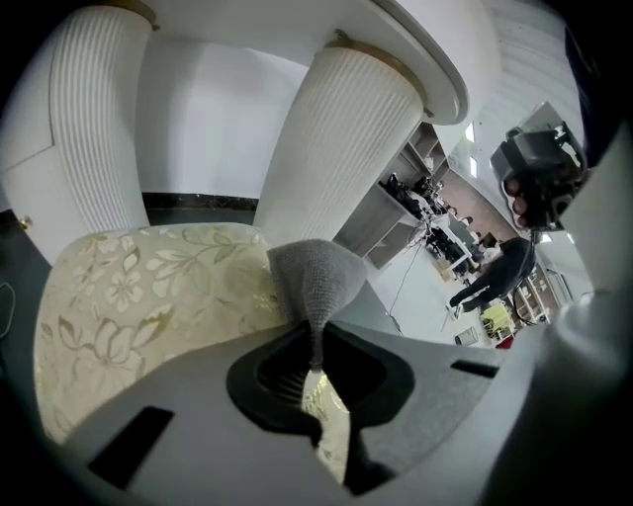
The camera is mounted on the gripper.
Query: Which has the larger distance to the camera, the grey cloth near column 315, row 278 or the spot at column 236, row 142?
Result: spot at column 236, row 142
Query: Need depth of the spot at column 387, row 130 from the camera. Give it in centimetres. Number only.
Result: 23.6
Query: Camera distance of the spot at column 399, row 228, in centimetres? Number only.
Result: 127.5
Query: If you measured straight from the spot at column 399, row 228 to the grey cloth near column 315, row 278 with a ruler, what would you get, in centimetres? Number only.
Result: 141.8
